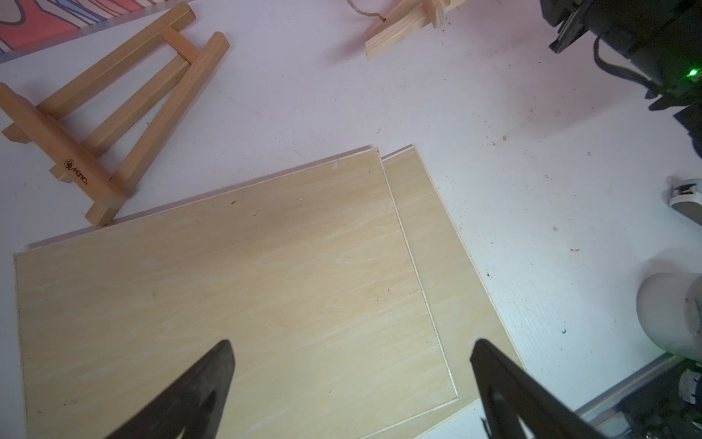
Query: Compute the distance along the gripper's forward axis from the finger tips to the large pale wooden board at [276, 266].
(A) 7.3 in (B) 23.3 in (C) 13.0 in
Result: (A) 7.3 in
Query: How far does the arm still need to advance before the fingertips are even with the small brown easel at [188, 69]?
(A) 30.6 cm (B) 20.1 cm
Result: (A) 30.6 cm
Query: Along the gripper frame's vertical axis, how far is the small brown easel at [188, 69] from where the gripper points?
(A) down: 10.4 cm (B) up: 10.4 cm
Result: (B) up: 10.4 cm
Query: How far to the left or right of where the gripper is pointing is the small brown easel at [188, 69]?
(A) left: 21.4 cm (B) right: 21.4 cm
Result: (A) left: 21.4 cm
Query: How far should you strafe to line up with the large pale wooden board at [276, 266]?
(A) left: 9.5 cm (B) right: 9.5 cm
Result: (A) left: 9.5 cm
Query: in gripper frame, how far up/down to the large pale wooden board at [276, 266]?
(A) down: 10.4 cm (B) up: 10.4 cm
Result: (A) down: 10.4 cm
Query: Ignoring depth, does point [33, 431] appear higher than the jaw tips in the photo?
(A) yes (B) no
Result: (B) no
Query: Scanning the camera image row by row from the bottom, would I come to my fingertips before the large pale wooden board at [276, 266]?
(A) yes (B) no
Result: (A) yes
